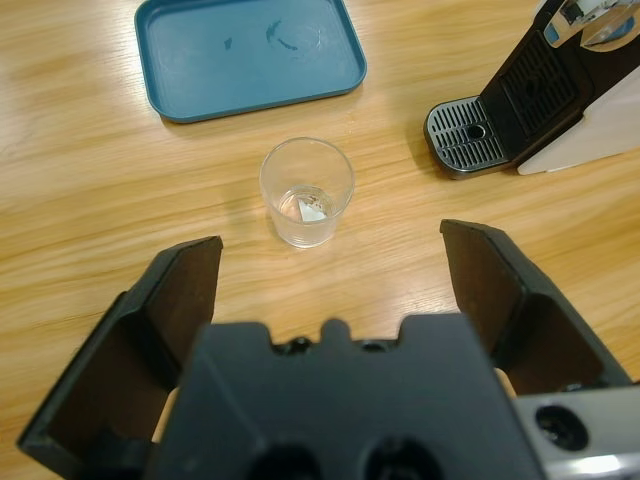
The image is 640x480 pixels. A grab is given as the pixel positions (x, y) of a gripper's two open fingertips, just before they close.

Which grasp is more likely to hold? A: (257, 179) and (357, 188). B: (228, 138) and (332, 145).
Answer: A

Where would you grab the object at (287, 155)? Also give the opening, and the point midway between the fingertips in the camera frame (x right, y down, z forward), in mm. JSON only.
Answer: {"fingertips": [[252, 180], [360, 187]], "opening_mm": 90, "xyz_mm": [-16, -63, 249]}

